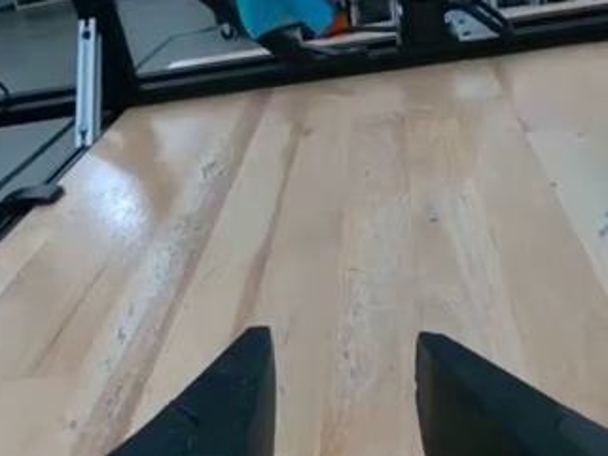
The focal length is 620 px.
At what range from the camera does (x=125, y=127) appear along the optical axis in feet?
2.243

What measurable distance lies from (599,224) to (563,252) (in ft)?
0.127

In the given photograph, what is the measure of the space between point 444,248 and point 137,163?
32.9 centimetres

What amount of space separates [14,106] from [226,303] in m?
0.558

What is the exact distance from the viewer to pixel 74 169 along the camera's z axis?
0.601 m

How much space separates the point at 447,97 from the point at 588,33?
0.190 metres

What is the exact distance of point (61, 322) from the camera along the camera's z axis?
375mm

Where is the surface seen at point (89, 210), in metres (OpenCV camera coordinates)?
(-0.180, -0.014, 0.511)

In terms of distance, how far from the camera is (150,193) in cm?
51.6

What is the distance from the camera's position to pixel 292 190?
1.565 feet

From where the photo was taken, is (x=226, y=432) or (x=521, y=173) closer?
(x=226, y=432)

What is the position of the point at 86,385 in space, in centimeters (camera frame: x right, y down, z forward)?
(-11.7, 8.4, 32.2)

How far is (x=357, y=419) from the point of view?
0.271 meters

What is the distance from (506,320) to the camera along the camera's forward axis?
0.310m

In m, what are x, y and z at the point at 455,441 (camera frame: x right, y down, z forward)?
(0.021, 0.029, 0.084)

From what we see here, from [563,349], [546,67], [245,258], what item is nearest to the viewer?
[563,349]

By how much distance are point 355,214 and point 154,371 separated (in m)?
0.179

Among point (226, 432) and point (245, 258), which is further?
point (245, 258)

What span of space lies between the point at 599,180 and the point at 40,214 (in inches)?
17.22

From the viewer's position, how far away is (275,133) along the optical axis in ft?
1.925

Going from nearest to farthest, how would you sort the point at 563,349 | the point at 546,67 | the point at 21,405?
the point at 563,349 → the point at 21,405 → the point at 546,67

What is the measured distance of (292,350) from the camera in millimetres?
317

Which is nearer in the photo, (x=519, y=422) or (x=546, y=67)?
(x=519, y=422)
